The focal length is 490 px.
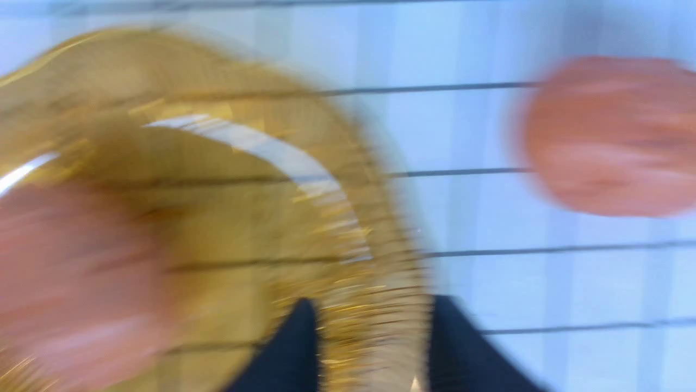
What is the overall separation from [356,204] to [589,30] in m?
0.139

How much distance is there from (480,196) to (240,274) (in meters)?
0.126

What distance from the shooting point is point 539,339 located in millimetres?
251

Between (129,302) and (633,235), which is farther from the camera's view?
(633,235)

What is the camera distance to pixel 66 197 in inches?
7.47

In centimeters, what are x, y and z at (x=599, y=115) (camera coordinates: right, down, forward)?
(10.1, -3.8, 20.8)

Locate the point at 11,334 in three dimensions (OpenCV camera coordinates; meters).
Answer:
(-0.132, 0.049, 0.188)

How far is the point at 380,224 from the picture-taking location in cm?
24.2

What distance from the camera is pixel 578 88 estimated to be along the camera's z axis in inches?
8.37

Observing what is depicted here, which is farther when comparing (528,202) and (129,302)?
(528,202)

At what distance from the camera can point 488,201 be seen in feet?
0.801

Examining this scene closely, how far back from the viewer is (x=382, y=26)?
0.764 feet

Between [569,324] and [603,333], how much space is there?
1.8 centimetres

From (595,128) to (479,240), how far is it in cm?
7.4

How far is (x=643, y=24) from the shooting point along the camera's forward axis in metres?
0.236

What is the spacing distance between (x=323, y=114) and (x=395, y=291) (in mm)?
93

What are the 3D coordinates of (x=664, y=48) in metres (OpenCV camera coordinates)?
(0.146, -0.075, 0.237)

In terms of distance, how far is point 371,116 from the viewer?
0.237m

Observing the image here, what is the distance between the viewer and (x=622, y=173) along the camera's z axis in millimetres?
211

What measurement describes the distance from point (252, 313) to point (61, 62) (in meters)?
0.144

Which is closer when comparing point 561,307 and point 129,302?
point 129,302
